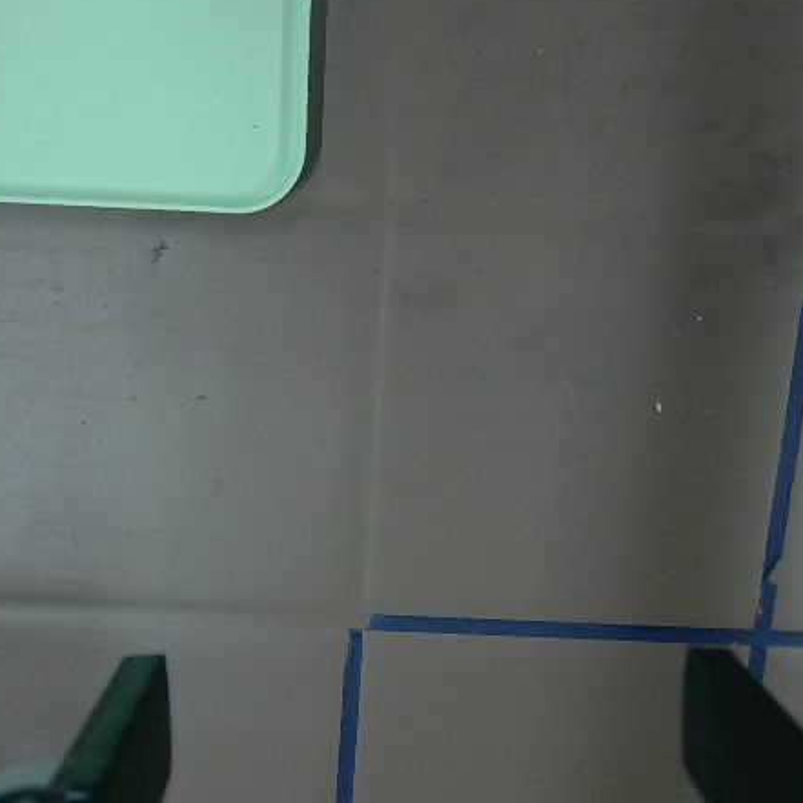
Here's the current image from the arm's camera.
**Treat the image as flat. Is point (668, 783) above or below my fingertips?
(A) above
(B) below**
(B)

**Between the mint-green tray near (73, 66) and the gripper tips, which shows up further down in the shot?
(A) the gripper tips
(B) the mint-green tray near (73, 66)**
(A)

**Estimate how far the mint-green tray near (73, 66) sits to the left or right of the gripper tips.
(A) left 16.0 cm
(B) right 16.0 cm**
(A)

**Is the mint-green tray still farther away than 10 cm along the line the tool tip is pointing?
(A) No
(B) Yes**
(B)

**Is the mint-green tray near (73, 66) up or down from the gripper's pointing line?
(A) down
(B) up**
(B)

